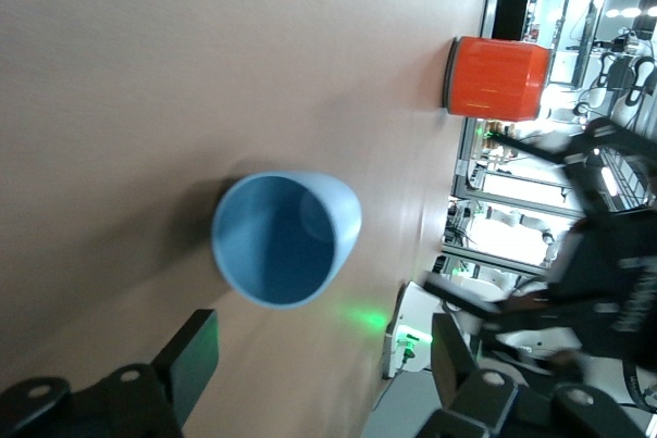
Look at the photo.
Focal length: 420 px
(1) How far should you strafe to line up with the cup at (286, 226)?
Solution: 0.038 metres to the left
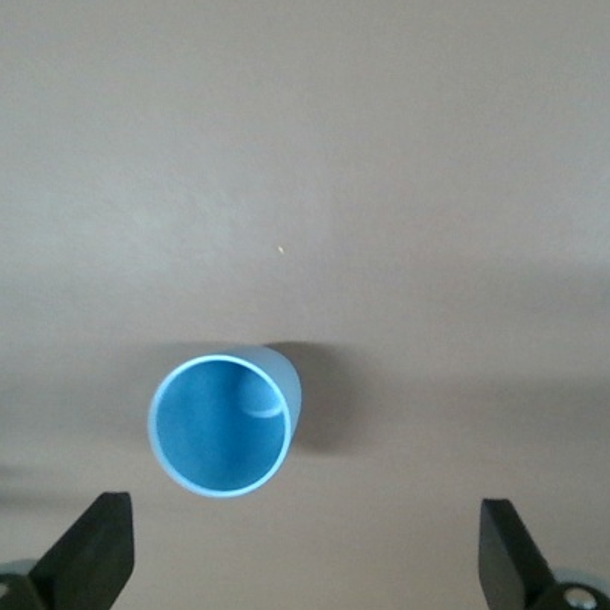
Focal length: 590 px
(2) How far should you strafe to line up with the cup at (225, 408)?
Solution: 0.072 metres to the left
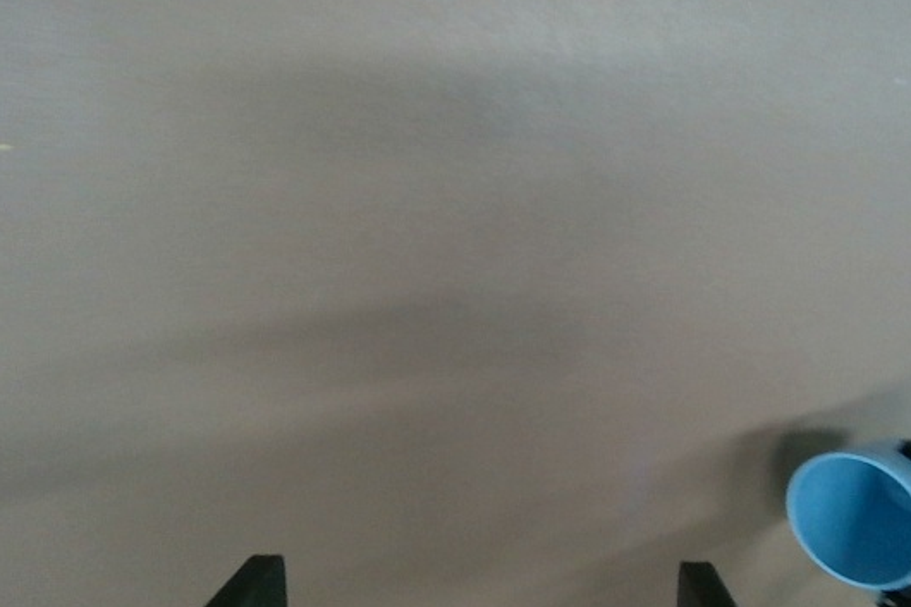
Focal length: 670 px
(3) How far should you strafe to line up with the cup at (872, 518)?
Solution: 0.245 metres to the right
